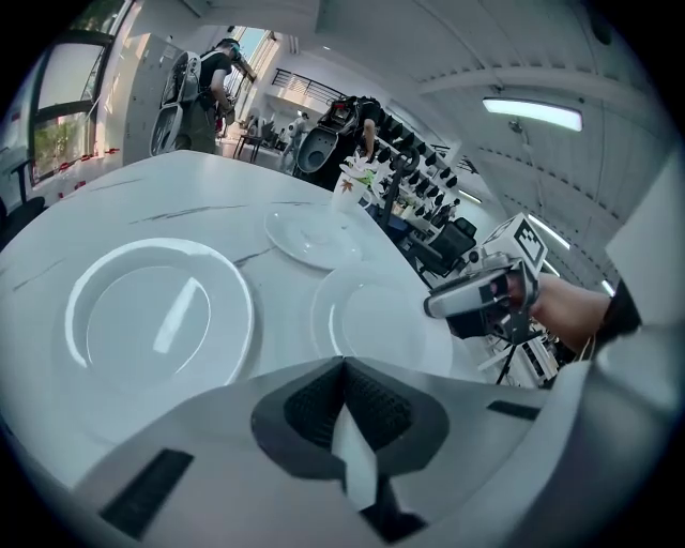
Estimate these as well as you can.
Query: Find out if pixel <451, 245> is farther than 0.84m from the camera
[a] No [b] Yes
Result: [b] Yes
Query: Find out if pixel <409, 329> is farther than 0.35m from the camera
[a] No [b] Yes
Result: [a] No
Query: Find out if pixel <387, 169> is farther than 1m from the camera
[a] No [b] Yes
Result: [b] Yes
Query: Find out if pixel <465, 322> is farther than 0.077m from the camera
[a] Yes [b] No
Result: [a] Yes
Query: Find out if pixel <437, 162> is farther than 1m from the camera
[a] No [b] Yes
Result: [b] Yes
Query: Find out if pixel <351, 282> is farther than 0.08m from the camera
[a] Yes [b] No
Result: [a] Yes
